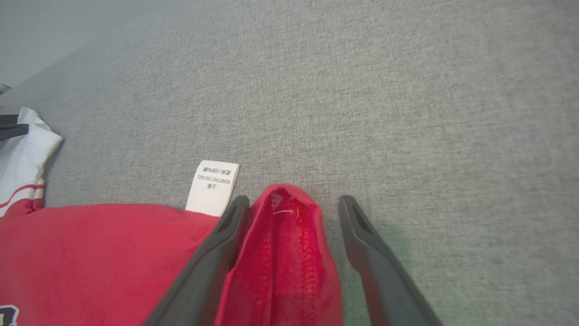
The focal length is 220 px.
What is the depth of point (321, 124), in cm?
11.4
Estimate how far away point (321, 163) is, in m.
0.108
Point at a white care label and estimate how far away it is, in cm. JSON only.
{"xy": [213, 188], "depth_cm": 12.1}
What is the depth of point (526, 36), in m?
0.098
